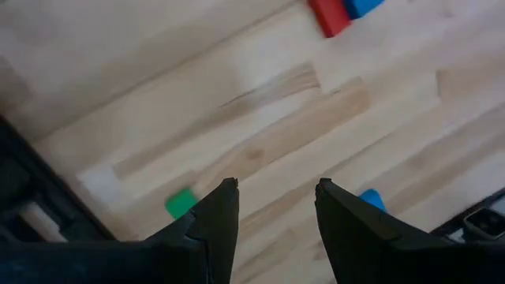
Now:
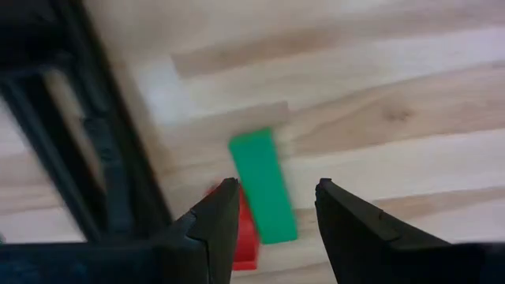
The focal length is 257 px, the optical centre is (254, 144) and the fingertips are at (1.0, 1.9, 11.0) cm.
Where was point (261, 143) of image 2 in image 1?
[186, 198]
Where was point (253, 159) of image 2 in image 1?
[184, 210]
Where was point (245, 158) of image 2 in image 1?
[178, 211]
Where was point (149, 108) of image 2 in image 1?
[105, 204]
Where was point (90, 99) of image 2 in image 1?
[61, 215]
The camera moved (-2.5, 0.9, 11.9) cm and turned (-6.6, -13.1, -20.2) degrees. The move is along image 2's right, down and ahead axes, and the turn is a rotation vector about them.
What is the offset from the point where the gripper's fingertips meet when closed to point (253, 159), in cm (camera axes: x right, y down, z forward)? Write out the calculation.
Same point in image 1: (184, 210)
Lens distortion: small
Corrected for the turn = (184, 210) rotated by (6.6, 13.1, 20.2) degrees = (232, 161)
Shift in x = 232 − 253 = -21 px
Pixels from centre = 232 − 254 = -22 px
Depth = (focal length × move right − pixels from centre × move ahead) / shift = (257 × (-2.5) − (-22) × 11.9) / (-21) = (-642.5 − (-261.8)) / (-21) = -380.7 / (-21) = 18.1 cm
Right of the camera = (x − centre x) × depth / focal length = (253 − 254) × 18.1 / 257 = -0.1 cm
Down from the camera = (y − centre y) × depth / focal length = (159 − 144) × 18.1 / 257 = 1.1 cm
From the fingertips = (right, down, depth) − fingertips = (-0.1, 1.1, 18.1) − (1.0, 1.9, 11.0) = (-1.1, -0.8, 7.1) cm
Would closing now pinch that exact spot? no
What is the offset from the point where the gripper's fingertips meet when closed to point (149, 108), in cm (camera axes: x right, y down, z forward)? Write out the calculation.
Same point in image 1: (105, 204)
Lens distortion: small
Corrected for the turn = (105, 204) rotated by (6.6, 13.1, 20.2) degrees = (170, 130)
Shift in y = 130 − 108 = 22 px
Pixels from centre = 130 − 144 = -14 px
Depth = (focal length × move down − pixels from centre × move ahead) / shift = (257 × 0.9 − (-14) × 11.9) / 22 = (231.3 − (-166.6)) / 22 = 397.9 / 22 = 18.1 cm
Right of the camera = (x − centre x) × depth / focal length = (149 − 254) × 18.1 / 257 = -7.4 cm
Down from the camera = (y − centre y) × depth / focal length = (108 − 144) × 18.1 / 257 = -2.5 cm
From the fingertips = (right, down, depth) − fingertips = (-7.4, -2.5, 18.1) − (1.0, 1.9, 11.0) = (-8.4, -4.4, 7.1) cm
Would closing now pinch that exact spot? no
